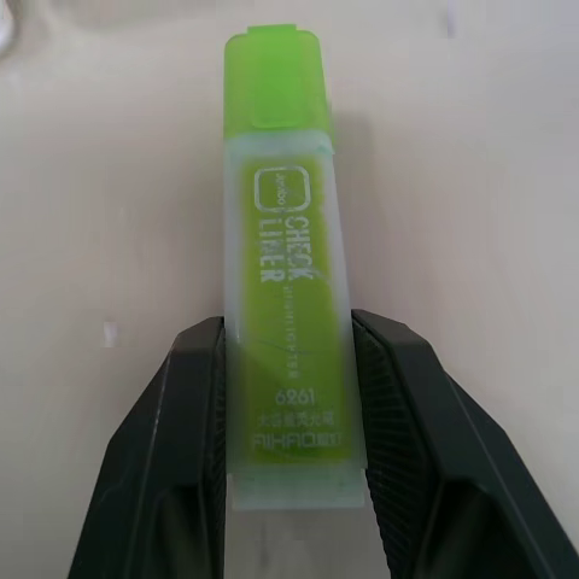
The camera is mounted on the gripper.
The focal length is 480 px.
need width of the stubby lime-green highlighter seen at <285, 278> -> approx. 0.022 meters
